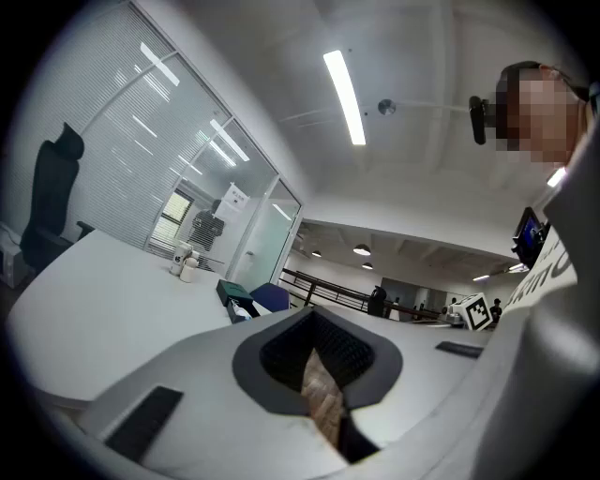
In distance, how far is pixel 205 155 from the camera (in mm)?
1199

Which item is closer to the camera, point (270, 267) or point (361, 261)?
point (270, 267)

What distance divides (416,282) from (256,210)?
5848 mm

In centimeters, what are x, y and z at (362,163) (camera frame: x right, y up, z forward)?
(117.1, 154.2, 259.4)

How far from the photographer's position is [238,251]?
1.857 meters

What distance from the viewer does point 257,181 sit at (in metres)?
1.894

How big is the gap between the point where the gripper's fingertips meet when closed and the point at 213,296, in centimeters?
77.7

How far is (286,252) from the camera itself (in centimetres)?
271.4

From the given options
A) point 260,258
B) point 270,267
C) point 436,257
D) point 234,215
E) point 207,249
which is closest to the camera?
point 207,249

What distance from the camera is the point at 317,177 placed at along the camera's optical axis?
3.212 meters

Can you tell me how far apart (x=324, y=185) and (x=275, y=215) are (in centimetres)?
153.7

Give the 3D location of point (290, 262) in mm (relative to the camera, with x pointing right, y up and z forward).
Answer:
(-669, -1088, 6123)

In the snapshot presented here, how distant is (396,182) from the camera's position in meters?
2.386

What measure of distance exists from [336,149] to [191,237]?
2.871m

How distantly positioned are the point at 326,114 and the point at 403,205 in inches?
79.53

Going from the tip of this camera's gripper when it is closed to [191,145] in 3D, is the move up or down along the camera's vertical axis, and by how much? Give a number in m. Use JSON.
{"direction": "up", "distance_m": 0.991}

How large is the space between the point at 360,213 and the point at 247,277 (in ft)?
7.451

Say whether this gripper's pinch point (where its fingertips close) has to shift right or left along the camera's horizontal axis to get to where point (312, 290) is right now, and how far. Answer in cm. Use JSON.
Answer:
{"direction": "right", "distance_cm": 11.8}

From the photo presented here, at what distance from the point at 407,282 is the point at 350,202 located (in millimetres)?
4268

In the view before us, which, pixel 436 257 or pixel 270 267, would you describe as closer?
pixel 270 267

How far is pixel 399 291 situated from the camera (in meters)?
4.728

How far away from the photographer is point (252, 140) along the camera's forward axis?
5.273 ft

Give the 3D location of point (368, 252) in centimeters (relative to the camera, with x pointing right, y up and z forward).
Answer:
(170.4, -38.6, 359.0)

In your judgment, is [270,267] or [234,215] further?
[270,267]

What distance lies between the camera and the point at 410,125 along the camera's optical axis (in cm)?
154.0

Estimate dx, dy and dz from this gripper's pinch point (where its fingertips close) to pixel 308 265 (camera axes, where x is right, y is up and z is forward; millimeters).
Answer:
(152, -1189, 6174)

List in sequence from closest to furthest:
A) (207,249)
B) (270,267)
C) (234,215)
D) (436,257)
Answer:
(207,249) → (234,215) → (270,267) → (436,257)
